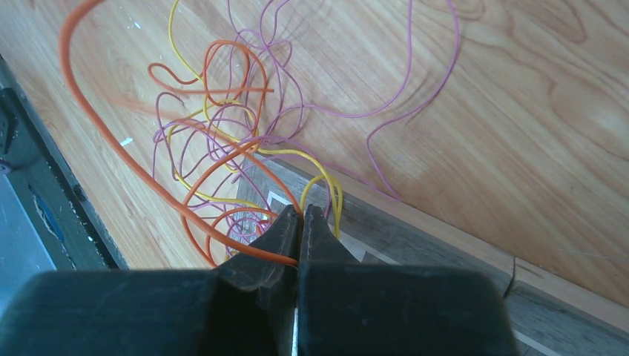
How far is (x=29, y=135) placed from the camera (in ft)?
1.35

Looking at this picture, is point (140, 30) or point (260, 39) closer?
point (260, 39)

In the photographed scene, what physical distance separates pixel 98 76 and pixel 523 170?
1.153ft

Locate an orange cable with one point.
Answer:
(211,233)

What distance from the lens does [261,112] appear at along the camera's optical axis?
0.21 m

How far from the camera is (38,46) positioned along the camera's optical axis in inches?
14.04

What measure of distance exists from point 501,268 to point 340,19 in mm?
141

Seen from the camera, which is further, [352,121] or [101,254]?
[101,254]

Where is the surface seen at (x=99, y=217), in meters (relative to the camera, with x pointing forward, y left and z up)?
(0.358, 0.240, -0.047)

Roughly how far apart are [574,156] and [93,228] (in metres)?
0.45

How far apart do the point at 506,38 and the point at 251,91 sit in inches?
5.61

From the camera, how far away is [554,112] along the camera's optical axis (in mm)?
127

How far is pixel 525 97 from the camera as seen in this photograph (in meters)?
0.13

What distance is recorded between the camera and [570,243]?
0.13 metres

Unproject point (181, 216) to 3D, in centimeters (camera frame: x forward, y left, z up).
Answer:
(26.8, 11.0, -3.4)

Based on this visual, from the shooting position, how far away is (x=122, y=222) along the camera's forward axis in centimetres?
32.7

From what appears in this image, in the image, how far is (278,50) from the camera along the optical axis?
190 mm

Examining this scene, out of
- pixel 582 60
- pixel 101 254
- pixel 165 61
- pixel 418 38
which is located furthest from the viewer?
pixel 101 254
